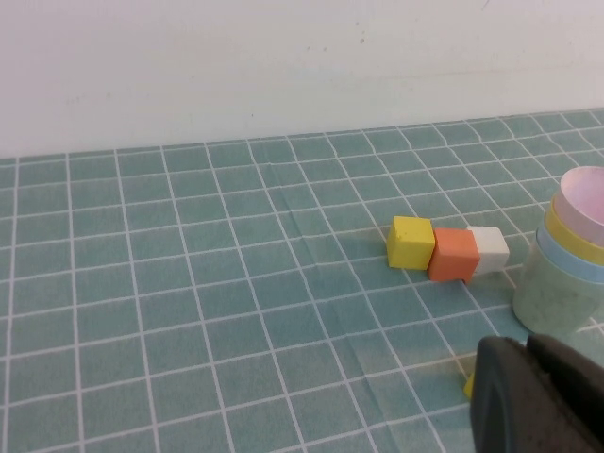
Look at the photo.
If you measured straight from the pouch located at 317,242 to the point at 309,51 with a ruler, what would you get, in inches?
Not in the image
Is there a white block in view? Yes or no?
Yes
